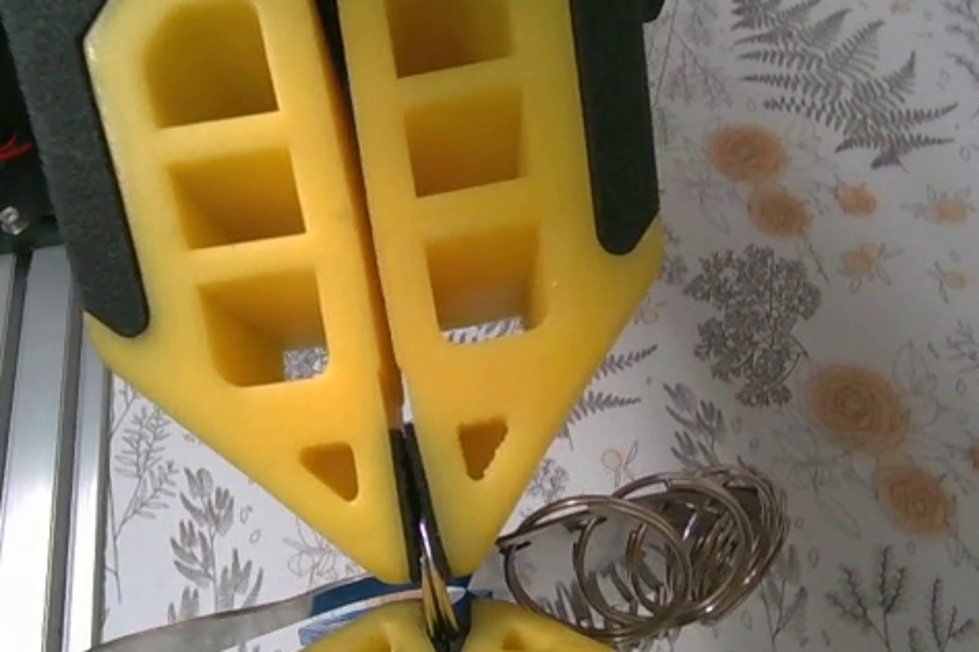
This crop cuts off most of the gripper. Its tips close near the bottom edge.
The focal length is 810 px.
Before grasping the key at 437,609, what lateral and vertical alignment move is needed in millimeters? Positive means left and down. 1, -11
